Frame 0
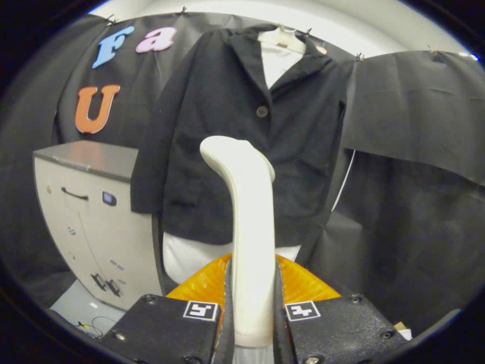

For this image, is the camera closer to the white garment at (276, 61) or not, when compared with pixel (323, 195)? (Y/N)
Y
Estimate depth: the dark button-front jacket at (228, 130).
Approximately 34.4 cm
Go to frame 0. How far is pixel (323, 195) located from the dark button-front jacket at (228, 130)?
Approximately 30.3 cm
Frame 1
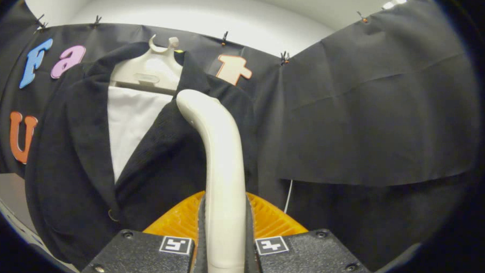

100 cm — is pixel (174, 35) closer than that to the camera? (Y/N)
Y
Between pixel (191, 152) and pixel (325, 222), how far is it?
Approximately 70.8 cm
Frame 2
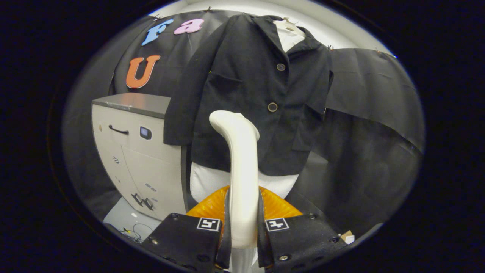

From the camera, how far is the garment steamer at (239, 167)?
Approximately 11.9 cm
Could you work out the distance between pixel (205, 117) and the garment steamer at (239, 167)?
Approximately 16.9 cm
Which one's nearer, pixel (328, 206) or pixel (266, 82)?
Pixel (266, 82)
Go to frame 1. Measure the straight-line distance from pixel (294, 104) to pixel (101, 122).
Approximately 78.0 cm
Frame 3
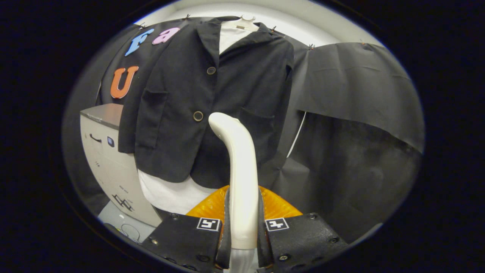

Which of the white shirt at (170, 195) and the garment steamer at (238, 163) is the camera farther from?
The white shirt
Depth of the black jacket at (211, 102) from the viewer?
Approximately 25.8 cm
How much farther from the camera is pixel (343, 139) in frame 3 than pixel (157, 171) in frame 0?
17.2 cm
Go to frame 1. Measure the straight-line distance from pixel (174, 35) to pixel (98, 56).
Approximately 42.0 cm
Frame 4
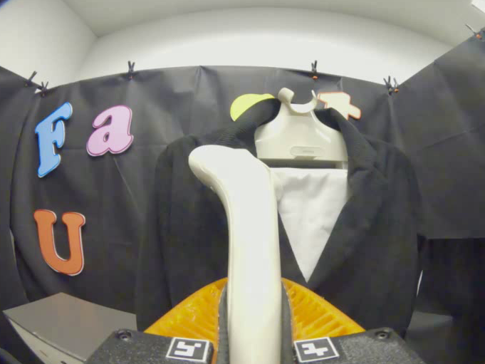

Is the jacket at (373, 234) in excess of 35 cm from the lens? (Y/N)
N
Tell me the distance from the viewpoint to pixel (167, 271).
Approximately 23.7 cm
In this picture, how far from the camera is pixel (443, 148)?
Approximately 54.7 cm
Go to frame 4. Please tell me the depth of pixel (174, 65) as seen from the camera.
Approximately 83.4 cm
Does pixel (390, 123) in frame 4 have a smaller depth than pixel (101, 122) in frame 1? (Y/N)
N
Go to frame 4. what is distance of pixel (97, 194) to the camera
Approximately 69.1 cm
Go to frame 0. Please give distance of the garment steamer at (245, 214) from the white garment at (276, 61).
Approximately 42.0 cm
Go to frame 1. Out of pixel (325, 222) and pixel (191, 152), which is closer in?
Pixel (191, 152)
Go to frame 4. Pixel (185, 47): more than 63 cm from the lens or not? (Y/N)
Y
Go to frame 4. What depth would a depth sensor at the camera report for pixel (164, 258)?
Approximately 24.4 cm
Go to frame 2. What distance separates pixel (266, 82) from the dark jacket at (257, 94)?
Approximately 4.4 cm
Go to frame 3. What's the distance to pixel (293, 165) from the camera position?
Approximately 86.8 cm
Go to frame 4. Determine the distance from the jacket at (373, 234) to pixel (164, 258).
Approximately 25.4 cm
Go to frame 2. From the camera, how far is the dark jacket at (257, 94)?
Approximately 26.0 cm
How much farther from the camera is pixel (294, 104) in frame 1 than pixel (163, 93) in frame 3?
57.9 cm
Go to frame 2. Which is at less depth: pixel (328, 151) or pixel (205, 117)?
Pixel (205, 117)
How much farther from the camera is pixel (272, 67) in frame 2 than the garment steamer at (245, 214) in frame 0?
12.3 cm
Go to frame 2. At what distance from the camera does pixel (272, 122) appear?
Approximately 28.1 cm
